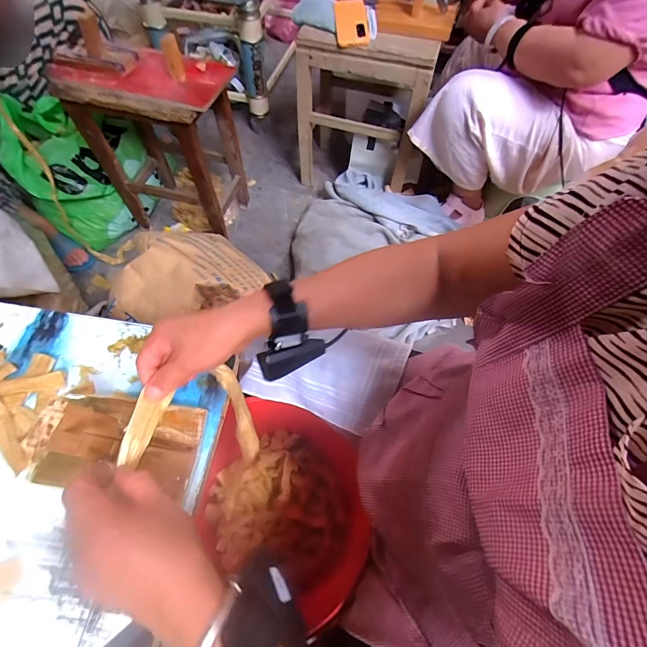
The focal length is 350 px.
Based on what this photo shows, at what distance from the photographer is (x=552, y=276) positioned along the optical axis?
222 mm

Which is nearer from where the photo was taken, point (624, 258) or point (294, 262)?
point (624, 258)

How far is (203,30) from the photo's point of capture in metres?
1.239

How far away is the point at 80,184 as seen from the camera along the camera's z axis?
953mm

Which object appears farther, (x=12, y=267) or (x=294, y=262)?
(x=294, y=262)

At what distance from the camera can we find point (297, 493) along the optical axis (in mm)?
646

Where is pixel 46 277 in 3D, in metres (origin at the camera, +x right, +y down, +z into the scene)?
(-0.599, -0.100, 0.747)

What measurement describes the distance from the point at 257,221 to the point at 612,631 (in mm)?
1167

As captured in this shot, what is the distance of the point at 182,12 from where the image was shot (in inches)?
44.87

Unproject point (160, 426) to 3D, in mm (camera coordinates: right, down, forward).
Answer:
(-162, 102, 343)

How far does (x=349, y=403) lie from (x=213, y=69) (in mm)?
804

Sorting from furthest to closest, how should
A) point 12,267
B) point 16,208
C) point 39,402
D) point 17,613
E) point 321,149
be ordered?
point 321,149
point 16,208
point 12,267
point 39,402
point 17,613

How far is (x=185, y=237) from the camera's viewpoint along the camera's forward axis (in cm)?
76.1

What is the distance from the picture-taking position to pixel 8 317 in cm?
41.7

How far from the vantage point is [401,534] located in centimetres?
34.8

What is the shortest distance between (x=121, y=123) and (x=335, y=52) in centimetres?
64.0

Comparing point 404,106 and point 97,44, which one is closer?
point 97,44

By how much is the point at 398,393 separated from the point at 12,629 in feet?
1.356

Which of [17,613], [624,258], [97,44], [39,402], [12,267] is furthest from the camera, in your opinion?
[97,44]

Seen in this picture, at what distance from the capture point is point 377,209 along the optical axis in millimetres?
1003

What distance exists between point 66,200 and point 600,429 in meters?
1.214

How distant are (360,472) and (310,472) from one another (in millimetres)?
276

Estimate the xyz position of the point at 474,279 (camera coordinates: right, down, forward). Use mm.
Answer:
(132, -38, 302)
